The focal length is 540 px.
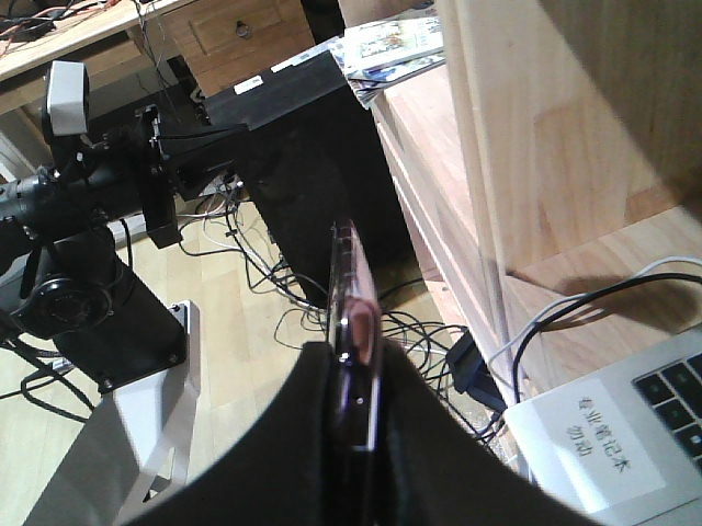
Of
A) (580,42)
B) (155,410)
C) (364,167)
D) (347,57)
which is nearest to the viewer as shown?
(580,42)

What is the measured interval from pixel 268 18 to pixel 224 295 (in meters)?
0.869

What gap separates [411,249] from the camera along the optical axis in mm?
1610

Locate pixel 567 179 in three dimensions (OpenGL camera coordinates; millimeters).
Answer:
(162, 51, -420)

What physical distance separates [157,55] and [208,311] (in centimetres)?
80.5

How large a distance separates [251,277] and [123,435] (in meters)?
1.246

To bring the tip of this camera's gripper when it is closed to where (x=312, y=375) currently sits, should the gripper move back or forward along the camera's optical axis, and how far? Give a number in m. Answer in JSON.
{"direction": "back", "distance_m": 0.023}

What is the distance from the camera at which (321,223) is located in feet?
4.685

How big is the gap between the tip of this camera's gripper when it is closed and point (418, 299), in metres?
1.405

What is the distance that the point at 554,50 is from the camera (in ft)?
1.136

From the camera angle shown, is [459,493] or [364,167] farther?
[364,167]

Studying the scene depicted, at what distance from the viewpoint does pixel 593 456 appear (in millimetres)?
366

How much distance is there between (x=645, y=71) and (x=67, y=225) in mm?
433

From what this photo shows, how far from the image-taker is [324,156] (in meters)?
1.307

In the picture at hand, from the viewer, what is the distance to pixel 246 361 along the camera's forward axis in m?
1.509

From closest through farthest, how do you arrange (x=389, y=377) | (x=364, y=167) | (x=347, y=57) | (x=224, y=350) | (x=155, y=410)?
1. (x=389, y=377)
2. (x=155, y=410)
3. (x=347, y=57)
4. (x=364, y=167)
5. (x=224, y=350)

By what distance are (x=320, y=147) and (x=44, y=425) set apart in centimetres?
109.5

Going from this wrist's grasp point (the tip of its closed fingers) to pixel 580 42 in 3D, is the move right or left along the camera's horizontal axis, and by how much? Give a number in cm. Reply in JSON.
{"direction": "right", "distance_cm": 14.1}

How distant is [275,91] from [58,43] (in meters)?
0.806

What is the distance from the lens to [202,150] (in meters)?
0.429

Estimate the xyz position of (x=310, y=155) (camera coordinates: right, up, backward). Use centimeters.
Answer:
(-10.9, 21.5, -129.2)

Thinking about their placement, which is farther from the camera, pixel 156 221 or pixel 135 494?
pixel 135 494

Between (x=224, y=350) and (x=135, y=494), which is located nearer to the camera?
(x=135, y=494)

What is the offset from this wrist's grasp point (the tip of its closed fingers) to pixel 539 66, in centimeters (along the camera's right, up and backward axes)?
(11.7, 14.5, -23.0)

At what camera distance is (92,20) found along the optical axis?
64.97 inches

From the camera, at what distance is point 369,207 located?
1456 mm

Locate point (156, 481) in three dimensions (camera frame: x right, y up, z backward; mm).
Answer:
(-178, -210, -483)
